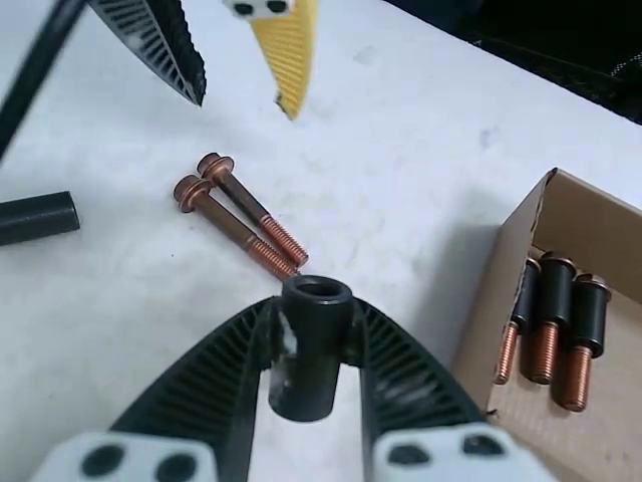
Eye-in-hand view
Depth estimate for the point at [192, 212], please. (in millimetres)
The depth is 228 mm.

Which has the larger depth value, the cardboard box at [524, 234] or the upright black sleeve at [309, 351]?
The cardboard box is deeper.

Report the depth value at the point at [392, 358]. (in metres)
Roughly 0.103 m from the viewpoint.

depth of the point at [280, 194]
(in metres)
It's 0.250 m away.

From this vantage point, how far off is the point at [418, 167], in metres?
0.291 m from the camera.

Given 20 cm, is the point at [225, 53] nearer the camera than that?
No

